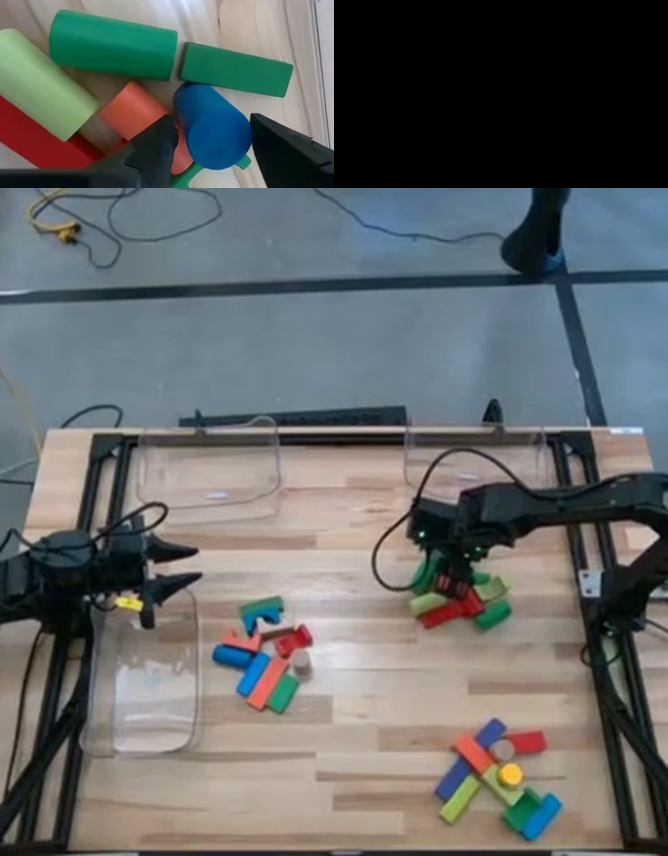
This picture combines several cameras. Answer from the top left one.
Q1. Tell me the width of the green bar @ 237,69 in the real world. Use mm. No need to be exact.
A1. 24 millimeters

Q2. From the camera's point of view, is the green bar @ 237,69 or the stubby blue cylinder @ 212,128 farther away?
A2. the green bar

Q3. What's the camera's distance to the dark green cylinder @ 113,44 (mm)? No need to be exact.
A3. 109 millimeters

